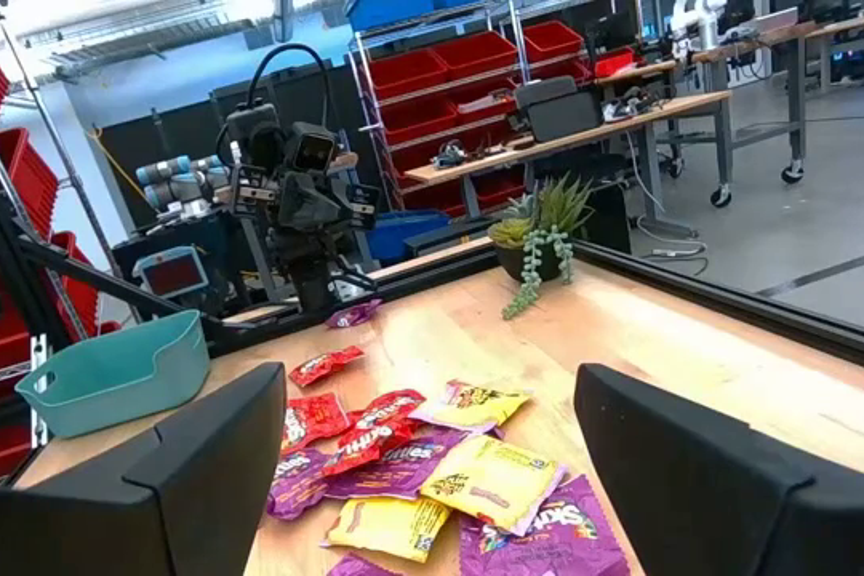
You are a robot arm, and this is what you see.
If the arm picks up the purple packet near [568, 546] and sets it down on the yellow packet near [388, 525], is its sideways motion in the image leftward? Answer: yes
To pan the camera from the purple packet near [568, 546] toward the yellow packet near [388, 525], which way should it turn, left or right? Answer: left
